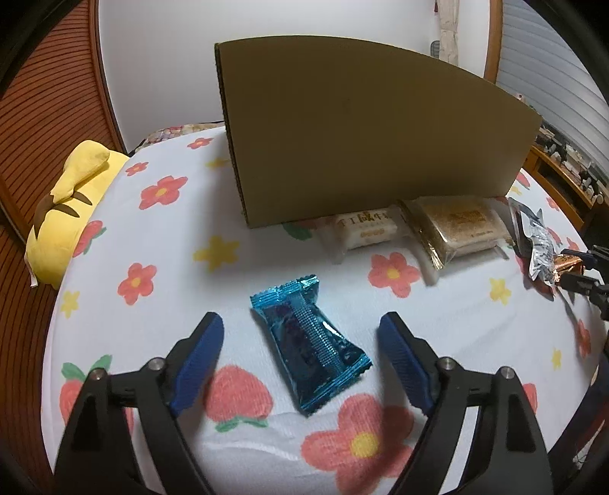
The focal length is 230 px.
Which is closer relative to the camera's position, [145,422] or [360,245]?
[145,422]

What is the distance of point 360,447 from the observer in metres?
0.078

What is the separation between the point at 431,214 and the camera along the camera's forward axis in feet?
0.476

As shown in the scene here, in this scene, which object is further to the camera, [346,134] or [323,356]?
[346,134]

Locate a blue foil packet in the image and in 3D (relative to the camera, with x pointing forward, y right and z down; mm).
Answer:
(310, 343), at (99, 4, 40)

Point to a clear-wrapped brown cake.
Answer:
(457, 229)

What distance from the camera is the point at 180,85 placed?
1300 mm

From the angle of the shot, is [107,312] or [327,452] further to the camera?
[107,312]

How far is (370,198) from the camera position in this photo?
0.167 m

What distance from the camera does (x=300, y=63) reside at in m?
0.083

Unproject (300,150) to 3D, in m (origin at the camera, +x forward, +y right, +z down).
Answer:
(0.126, -0.001, -0.059)

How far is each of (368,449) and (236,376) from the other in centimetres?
7.5

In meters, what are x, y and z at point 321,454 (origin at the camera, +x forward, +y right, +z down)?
(0.077, 0.009, 0.091)

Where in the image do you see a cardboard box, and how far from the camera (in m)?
(362, 130), 0.120 m

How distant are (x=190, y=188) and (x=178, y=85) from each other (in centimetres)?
187.0

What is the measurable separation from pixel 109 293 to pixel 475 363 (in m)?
0.248

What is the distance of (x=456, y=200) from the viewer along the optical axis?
15.7 cm

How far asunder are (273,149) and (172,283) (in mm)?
104

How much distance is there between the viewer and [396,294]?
0.429ft

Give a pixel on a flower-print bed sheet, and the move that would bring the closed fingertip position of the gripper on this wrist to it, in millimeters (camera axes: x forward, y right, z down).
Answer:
(152, 236), offset (31, -121, -48)

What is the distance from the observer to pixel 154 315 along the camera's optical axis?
12.0cm

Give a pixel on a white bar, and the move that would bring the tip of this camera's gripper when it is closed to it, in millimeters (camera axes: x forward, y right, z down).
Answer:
[365, 229], offset (16, 41, -51)
